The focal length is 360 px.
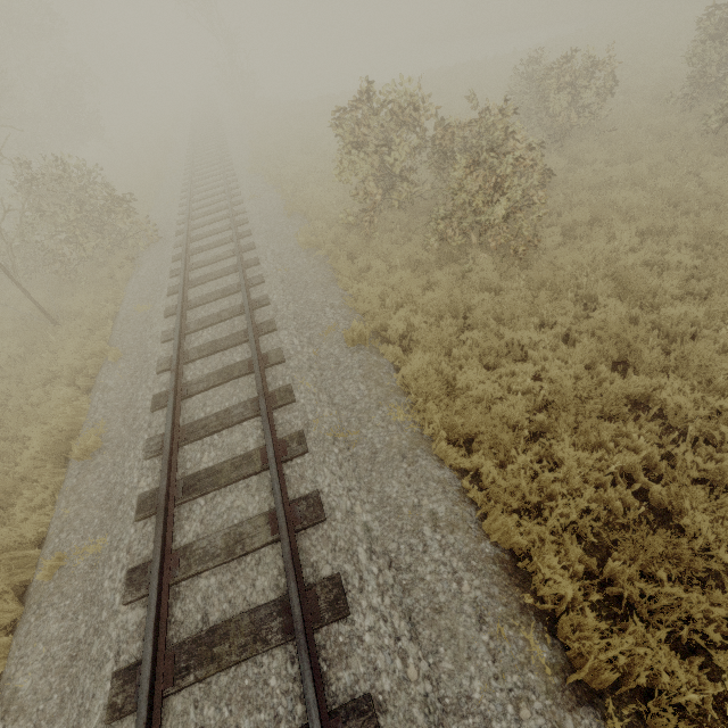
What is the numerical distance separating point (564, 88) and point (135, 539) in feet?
51.0

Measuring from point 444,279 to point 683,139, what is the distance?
8.75m

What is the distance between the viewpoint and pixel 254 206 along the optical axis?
13.0 metres

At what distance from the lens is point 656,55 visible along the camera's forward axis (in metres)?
16.5

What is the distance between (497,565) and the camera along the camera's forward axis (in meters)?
4.07

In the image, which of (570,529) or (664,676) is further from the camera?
(570,529)

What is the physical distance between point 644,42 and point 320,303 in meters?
24.9

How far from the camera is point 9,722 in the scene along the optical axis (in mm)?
3809

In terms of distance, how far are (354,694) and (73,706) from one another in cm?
299

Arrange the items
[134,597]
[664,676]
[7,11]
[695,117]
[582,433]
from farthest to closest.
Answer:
[7,11] → [695,117] → [582,433] → [134,597] → [664,676]

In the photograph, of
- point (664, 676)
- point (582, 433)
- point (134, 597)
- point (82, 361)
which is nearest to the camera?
point (664, 676)

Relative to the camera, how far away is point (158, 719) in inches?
133

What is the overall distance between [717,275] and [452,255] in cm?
474

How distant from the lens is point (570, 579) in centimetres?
384

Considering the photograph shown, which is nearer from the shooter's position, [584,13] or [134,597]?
[134,597]

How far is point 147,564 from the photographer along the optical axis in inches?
176

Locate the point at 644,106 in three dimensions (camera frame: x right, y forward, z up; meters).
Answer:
(9.90, 12.85, 9.10)

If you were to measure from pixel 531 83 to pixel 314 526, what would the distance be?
1649 cm

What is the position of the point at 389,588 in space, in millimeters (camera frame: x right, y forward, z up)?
(274, 3896, -2405)

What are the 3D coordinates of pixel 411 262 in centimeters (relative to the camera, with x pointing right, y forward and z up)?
(117, 902, 252)

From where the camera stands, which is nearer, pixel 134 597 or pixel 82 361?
pixel 134 597

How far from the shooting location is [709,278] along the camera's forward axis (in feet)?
21.9
